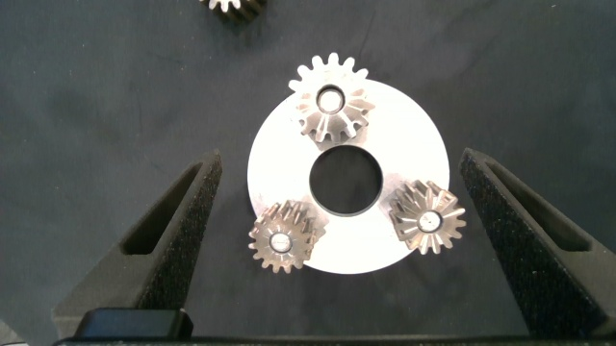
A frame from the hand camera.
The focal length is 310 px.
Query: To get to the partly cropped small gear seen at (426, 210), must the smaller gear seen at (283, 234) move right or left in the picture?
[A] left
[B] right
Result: B
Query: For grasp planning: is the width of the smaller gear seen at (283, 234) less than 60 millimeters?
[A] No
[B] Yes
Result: B
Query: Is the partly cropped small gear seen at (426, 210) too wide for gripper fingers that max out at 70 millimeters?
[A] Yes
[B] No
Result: B
